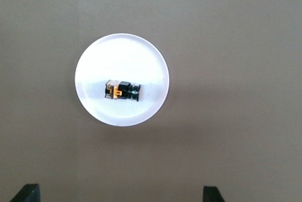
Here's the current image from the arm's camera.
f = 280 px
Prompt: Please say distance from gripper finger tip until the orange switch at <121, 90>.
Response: 14.7 inches.

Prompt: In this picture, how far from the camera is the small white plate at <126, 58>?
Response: 21.9 inches.

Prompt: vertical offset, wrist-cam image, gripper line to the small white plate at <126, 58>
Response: 3.1 inches up.

